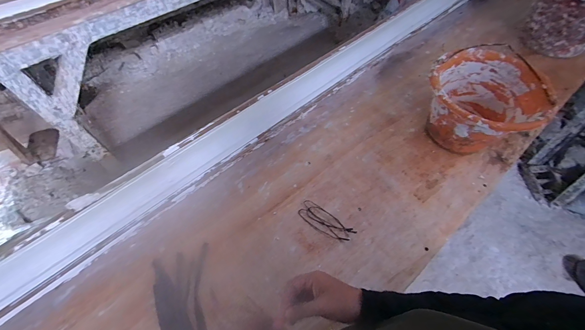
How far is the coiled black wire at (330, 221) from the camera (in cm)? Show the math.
Endpoints: (301, 207), (350, 240)
Physical span ≈ 12.9 cm
Span in the image = √((350 − 301)² + (240 − 207)²) = 59 px
Focal length ≈ 270 px
Depth = focal length × physical span ÷ span in the image = 270 × 12.9 ÷ 59 = 59.0 cm
